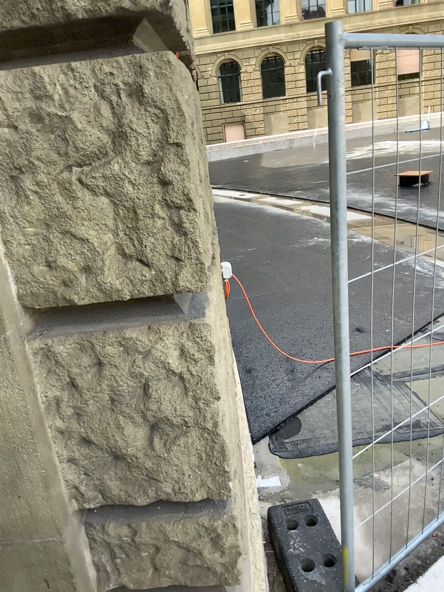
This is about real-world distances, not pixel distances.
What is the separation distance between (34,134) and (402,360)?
10.1 ft

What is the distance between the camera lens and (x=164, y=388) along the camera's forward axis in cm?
107

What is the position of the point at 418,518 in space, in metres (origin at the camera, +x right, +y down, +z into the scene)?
(0.91, 1.04, 2.29)

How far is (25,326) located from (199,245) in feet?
1.31

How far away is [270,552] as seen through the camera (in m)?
2.05

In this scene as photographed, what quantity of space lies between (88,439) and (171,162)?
0.65 m

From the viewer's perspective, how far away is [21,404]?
102 cm

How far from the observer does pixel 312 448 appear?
2.81 m

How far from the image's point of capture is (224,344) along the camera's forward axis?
4.22ft

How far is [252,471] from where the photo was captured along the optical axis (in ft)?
7.03

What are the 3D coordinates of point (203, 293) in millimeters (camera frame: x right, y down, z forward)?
(-44, -1, 1107)

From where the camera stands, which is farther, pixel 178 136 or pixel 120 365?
pixel 120 365

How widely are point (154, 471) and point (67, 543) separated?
26cm

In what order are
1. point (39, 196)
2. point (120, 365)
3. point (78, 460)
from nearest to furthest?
point (39, 196) → point (120, 365) → point (78, 460)

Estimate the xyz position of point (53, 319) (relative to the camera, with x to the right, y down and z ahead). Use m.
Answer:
(-0.37, 0.05, 1.07)

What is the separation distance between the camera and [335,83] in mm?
1047

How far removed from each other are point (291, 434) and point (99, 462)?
1989 mm

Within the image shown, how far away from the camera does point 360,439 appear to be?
2754 mm

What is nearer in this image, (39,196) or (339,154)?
(39,196)

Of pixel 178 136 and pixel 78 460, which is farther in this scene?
pixel 78 460

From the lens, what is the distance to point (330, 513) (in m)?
2.24

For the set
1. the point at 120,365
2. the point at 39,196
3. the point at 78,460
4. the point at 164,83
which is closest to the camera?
the point at 164,83

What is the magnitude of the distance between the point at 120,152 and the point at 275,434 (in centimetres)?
243
